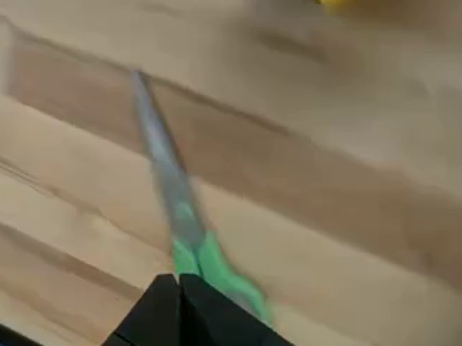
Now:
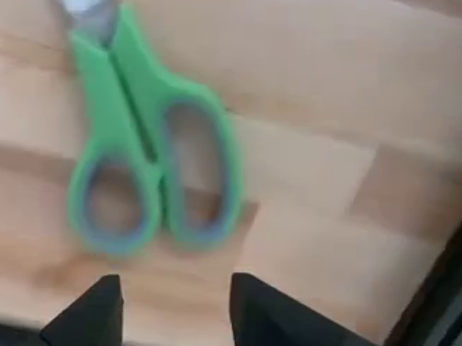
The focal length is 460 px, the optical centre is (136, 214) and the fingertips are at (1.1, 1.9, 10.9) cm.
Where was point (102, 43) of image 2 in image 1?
[192, 247]
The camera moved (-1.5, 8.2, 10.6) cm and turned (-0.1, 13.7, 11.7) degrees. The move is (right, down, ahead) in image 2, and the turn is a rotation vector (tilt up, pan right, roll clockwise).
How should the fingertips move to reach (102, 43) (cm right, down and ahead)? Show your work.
Same point in image 1: (192, 247)
Lens distortion: small
Without the rotation = (192, 247) rotated by (0.1, -13.7, -11.7) degrees = (88, 245)
Disparity in y = 245 - 43 = 202 px
Pixels from centre = 245 - 214 = 31 px
Depth = (focal length * move down - pixels from centre * move ahead) / disparity = (460 * 8.2 - 31 * 10.6) / 202 = (3772 - 328.6) / 202 = 3443.4 / 202 = 17.0 cm
Right of the camera = (x - centre x) * depth / focal length = (102 - 136) * 17.0 / 460 = -1.3 cm
Down from the camera = (y - centre y) * depth / focal length = (43 - 214) * 17.0 / 460 = -6.3 cm
Offset = (right, down, depth) - fingertips = (-1.3, -6.3, 17.0) - (1.1, 1.9, 10.9) = (-2.4, -8.2, 6.1) cm
If I closed now, would that point be between the fingertips? no
